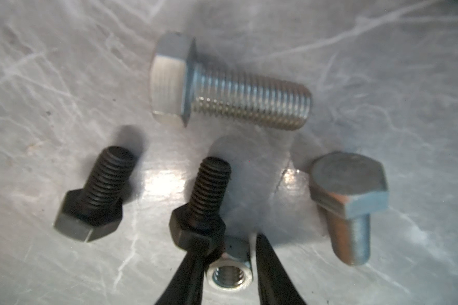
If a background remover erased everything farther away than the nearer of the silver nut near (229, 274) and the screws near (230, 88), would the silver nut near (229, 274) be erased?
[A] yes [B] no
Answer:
A
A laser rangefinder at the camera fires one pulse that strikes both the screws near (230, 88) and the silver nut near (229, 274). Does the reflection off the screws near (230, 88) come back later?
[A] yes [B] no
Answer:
B
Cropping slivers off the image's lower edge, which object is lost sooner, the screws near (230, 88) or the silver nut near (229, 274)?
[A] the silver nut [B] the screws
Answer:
A
